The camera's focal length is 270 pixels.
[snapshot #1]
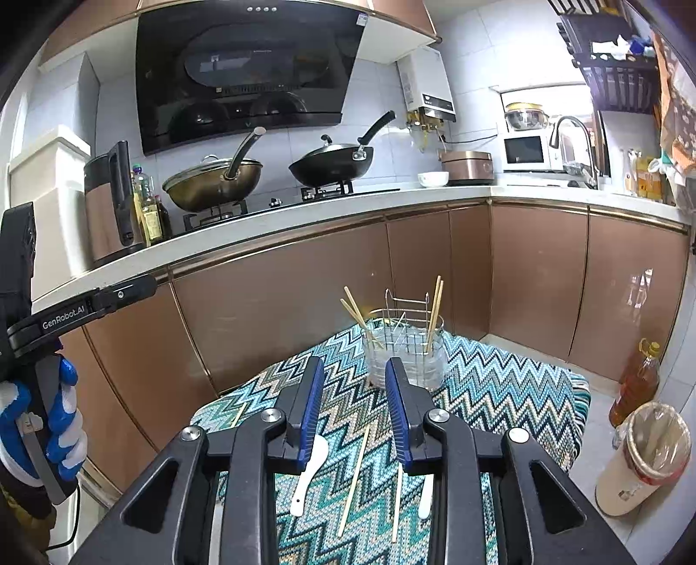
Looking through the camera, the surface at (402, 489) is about 280 millimeters away.
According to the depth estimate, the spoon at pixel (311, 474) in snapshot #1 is 314 millimeters from the camera.
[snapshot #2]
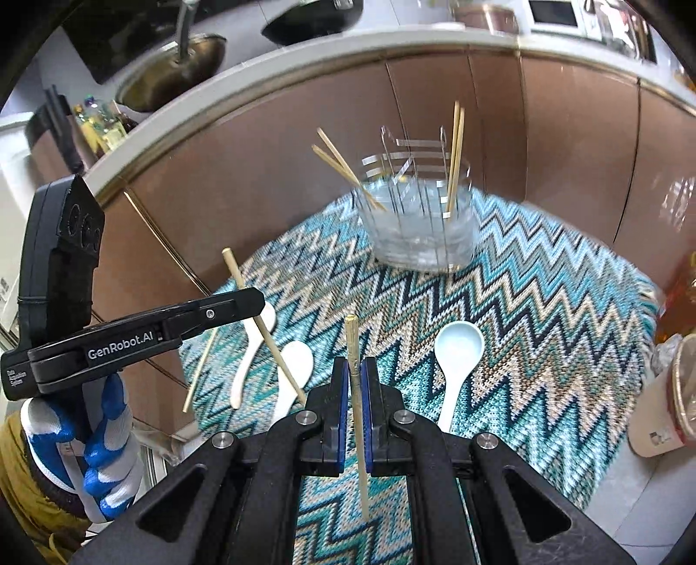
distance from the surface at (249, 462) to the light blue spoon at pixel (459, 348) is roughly 230 millimeters
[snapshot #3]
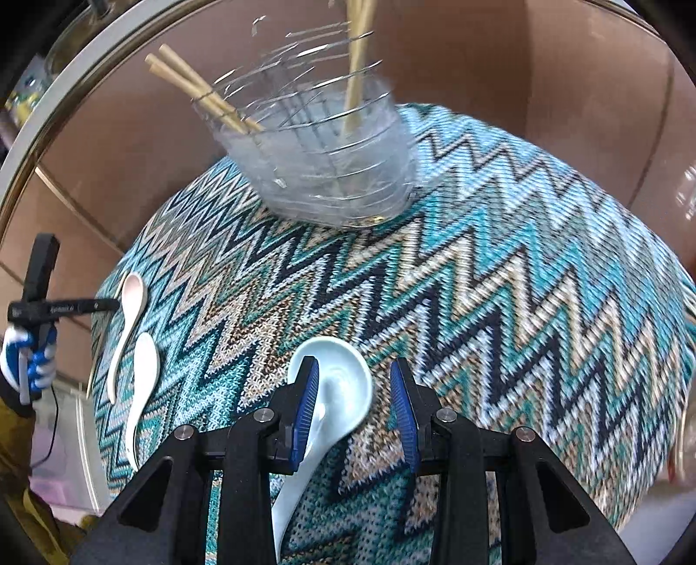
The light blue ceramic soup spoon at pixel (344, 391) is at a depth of 129 millimeters.
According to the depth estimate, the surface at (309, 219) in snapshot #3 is 207 millimeters from the camera.
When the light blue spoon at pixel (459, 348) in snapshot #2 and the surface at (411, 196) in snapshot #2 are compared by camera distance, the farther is the surface at (411, 196) in snapshot #2.
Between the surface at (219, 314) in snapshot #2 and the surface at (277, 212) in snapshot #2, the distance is 418 millimeters.
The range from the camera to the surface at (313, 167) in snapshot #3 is 149 millimeters.
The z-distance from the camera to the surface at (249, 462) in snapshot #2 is 61 millimeters.
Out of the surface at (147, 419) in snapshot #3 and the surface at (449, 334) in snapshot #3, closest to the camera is the surface at (449, 334) in snapshot #3.
